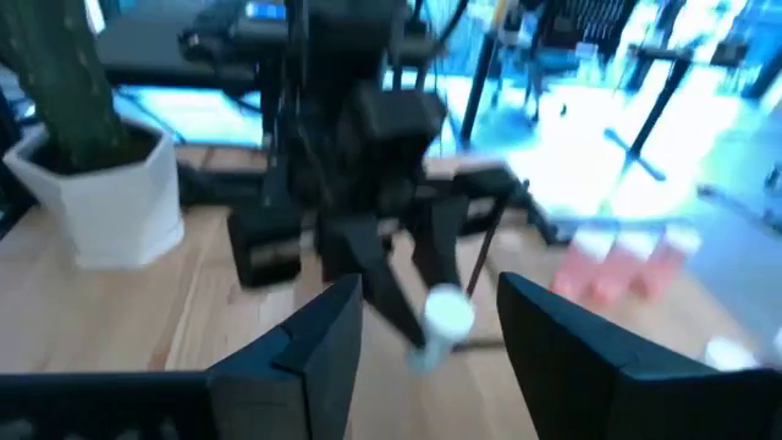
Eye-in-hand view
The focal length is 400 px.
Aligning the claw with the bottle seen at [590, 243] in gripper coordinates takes 129 mm right and 62 mm down.
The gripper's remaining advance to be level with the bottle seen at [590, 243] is 170 mm.
